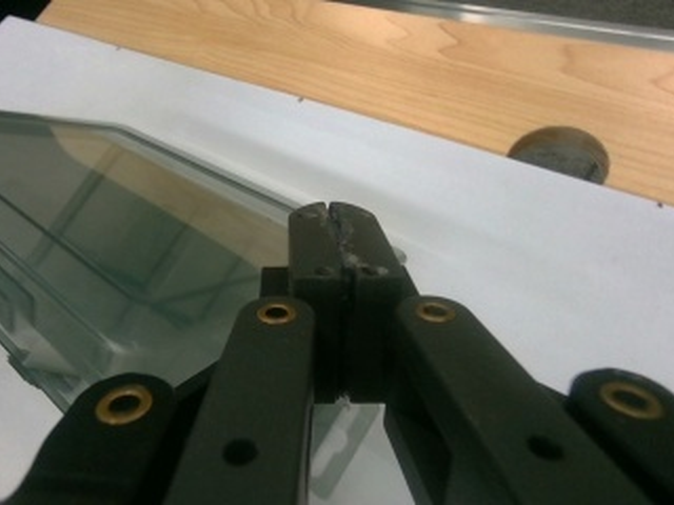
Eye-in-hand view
### Distance of the spot at pixel (441, 85) from camera < 52 cm? Return a boolean.
true

### Measure the spot at pixel (441, 224) to the spot at pixel (9, 428), straight line. [centimeters] Leave out the unit.
27.9

### what depth is the spot at pixel (441, 224) at
[centimeters] Leave out the unit.
23.9

